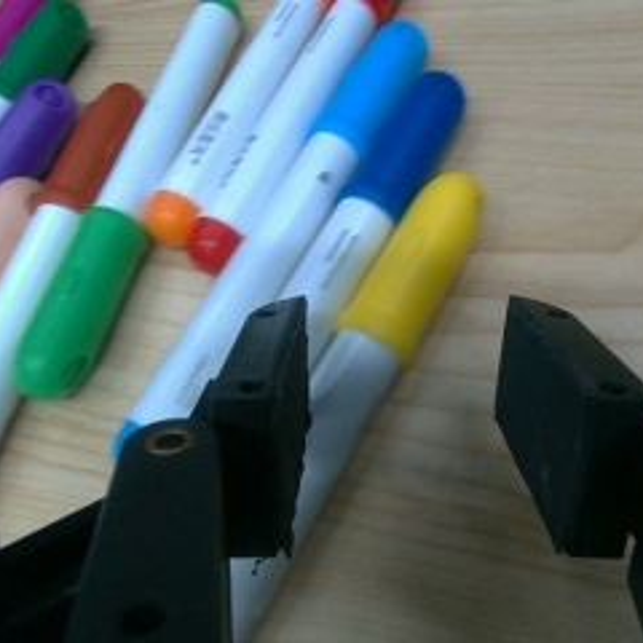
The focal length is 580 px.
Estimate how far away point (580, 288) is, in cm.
13.0
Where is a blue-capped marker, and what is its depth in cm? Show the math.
Location: (413, 137)
Endpoints: (341, 196), (391, 227)
Span in pixels = √((391 − 341)² + (227 − 196)²) = 59 px
Actual span ≈ 1.4 cm
Depth = focal length × actual span ÷ span in pixels = 580 × 1.4 ÷ 59 = 13.8 cm
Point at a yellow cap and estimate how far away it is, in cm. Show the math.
Location: (397, 301)
Endpoints: (388, 243), (453, 280)
Span in pixels = √((453 − 388)² + (280 − 243)²) = 75 px
Actual span ≈ 1.6 cm
Depth = focal length × actual span ÷ span in pixels = 580 × 1.6 ÷ 75 = 12.4 cm
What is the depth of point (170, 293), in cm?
14.8
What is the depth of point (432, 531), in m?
0.112
